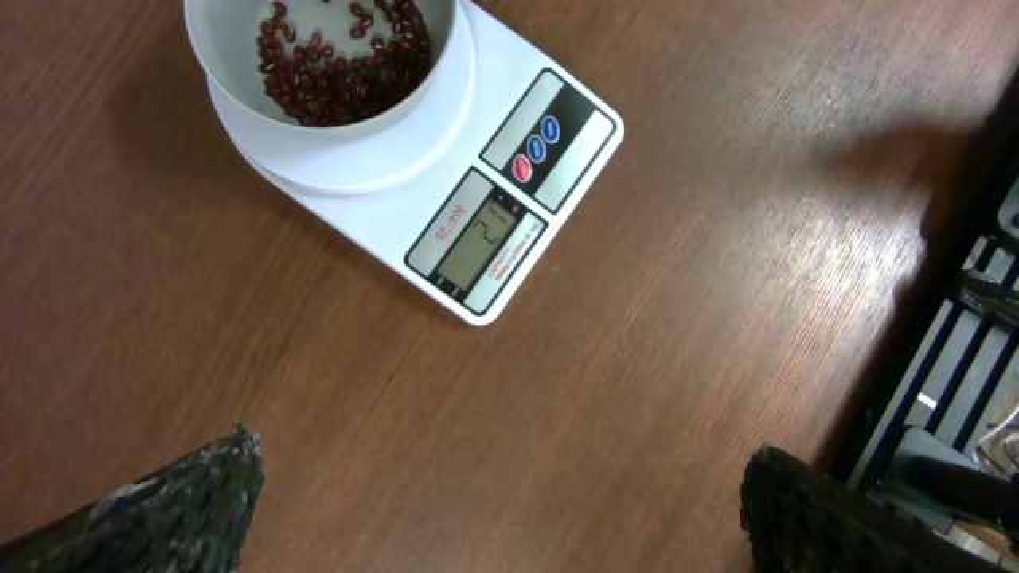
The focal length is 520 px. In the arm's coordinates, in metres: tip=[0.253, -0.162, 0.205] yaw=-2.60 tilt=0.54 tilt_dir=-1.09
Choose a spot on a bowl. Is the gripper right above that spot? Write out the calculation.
Bowl: pixel (220, 56)
Going straight down, the gripper lands at: (494, 373)
Gap right in the picture ~ -0.129 m
Gap up in the picture ~ 0.151 m
Picture right, in the arm's axes = (cos(yaw), sin(yaw)) = (cos(-2.60), sin(-2.60)) = (-0.857, -0.516)
Picture up, in the arm's axes = (-sin(yaw), cos(yaw)) = (0.516, -0.857)
Move = gap right * picture right + gap up * picture up = -0.129 * (-0.857, -0.516) + 0.151 * (0.516, -0.857) = (0.188, -0.063) m
Goal = tip + move = (0.253, -0.162) + (0.188, -0.063) = (0.441, -0.225) m
Distance to move = sqrt(0.188**2 + (-0.063)**2) = 0.198 m
Lined up (within 0.02 m)? 0.198 >= 0.02, so no
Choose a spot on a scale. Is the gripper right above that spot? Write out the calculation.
Scale: pixel (451, 191)
Going straight down, the gripper lands at: (494, 373)
Gap right in the picture ~ -0.025 m
Gap up in the picture ~ 0.104 m
Picture right, in the arm's axes = (cos(yaw), sin(yaw)) = (cos(-2.60), sin(-2.60)) = (-0.857, -0.516)
Picture up, in the arm's axes = (-sin(yaw), cos(yaw)) = (0.516, -0.857)
Move = gap right * picture right + gap up * picture up = -0.025 * (-0.857, -0.516) + 0.104 * (0.516, -0.857) = (0.075, -0.076) m
Goal = tip + move = (0.253, -0.162) + (0.075, -0.076) = (0.328, -0.238) m
Distance to move = sqrt(0.075**2 + (-0.076)**2) = 0.107 m
Lined up (within 0.02 m)? 0.107 >= 0.02, so no
